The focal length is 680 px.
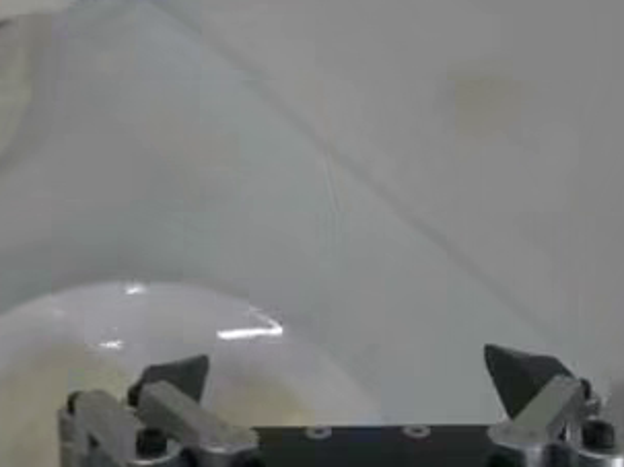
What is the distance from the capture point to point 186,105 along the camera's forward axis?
624 millimetres

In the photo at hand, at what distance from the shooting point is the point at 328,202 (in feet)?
2.042

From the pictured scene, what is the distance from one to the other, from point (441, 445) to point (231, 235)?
1.302 feet

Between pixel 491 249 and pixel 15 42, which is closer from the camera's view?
pixel 15 42

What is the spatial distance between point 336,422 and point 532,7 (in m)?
0.342

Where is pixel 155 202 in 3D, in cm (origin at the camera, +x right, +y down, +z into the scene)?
(-12.2, -2.5, 53.3)

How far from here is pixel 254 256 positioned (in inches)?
21.25

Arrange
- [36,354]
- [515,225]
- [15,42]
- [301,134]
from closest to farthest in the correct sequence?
[15,42] → [36,354] → [515,225] → [301,134]

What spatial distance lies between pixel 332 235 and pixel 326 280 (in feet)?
0.178

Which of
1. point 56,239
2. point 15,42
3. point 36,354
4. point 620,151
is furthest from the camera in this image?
point 620,151

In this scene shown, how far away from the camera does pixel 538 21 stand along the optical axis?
517 millimetres

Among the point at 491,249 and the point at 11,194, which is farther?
the point at 491,249

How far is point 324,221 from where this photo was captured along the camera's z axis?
603 millimetres

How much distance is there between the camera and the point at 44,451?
1.207 ft

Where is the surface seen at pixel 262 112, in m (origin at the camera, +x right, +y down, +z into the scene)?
(-0.048, -0.120, 0.665)

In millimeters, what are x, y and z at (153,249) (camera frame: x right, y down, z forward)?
(-116, 12, 501)

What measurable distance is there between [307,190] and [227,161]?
0.078 metres

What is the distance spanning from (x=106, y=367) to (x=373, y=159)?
332mm

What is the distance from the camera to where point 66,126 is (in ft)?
1.785

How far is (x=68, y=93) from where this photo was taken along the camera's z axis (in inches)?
22.37

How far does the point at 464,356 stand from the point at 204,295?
0.240 metres

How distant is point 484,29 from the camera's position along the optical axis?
0.540 metres

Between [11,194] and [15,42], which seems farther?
[11,194]
